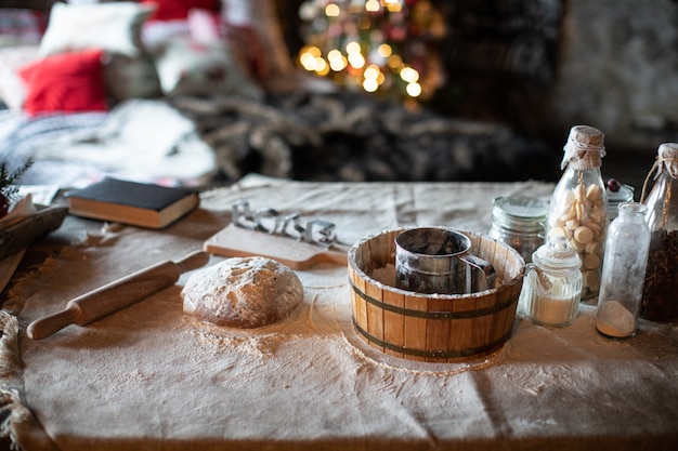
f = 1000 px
the glass bottle with cork near (583, 203)/the brown book near (132, 202) closer to camera = The glass bottle with cork
the surface at (72, 368)/the white pillow near (200, 69) closer to camera = The surface at (72, 368)
the surface at (146, 114)/the ball of dough near (243, 292) closer to camera = The ball of dough near (243, 292)
the surface at (146, 114)–the brown book near (132, 202) distance = 1.16 m
the surface at (100, 371) depth = 1.51 m
3D distance between the white pillow near (200, 69) and the glass bottle with cork near (583, 203) = 2.13 m
estimated 3D distance, the rolling pin near (117, 294) to the surface at (100, 371) = 0.18 m
